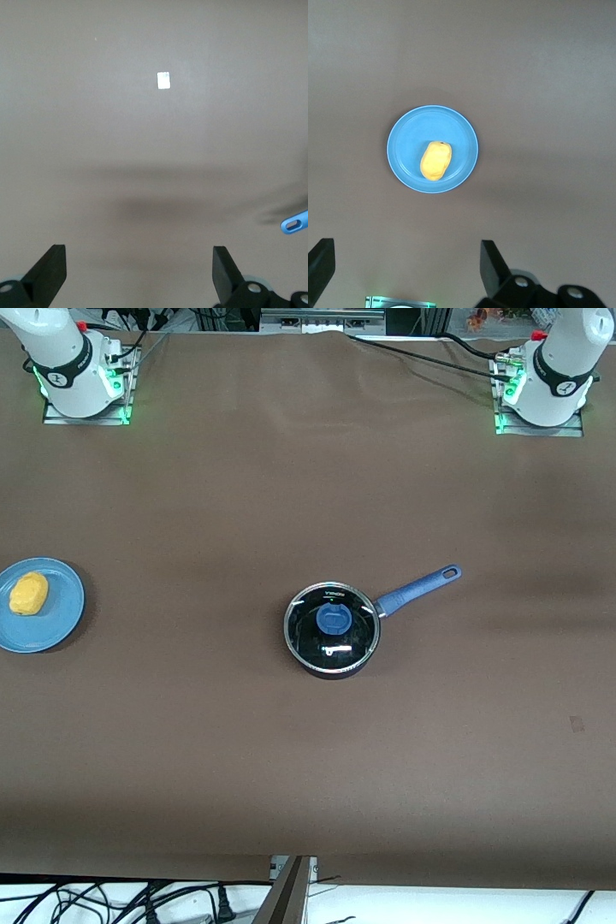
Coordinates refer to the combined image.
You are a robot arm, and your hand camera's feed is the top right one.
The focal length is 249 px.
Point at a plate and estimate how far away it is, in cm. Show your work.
Location: (405, 138)
Edge pixels: (386, 149), (478, 149)
Size in the image = 478 - 386 = 92 px
Physical size ≈ 20.1 cm
Distance from the camera = focal length × physical size / size in the image = 249 × 20.1 / 92 = 54.4 cm
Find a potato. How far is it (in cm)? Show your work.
Location: (436, 160)
Edge pixels: (426, 179), (444, 142)
Size in the image = √((444 - 426)² + (179 - 142)²) = 41 px
Physical size ≈ 8.8 cm
Distance from the camera = focal length × physical size / size in the image = 249 × 8.8 / 41 = 53.4 cm
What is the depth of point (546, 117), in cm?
53.9
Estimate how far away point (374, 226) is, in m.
0.618
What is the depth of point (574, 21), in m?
0.488
